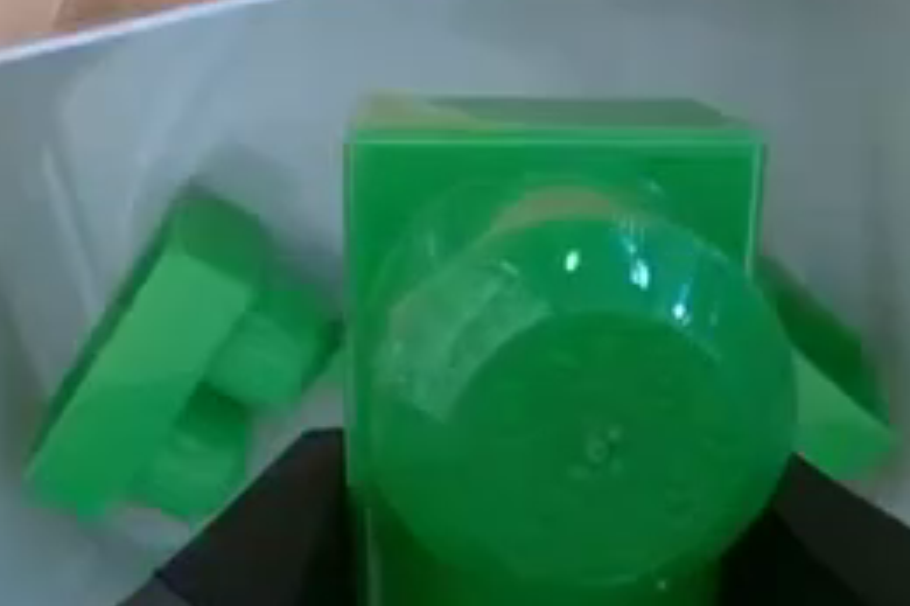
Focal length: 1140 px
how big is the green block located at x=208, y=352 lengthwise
66 mm

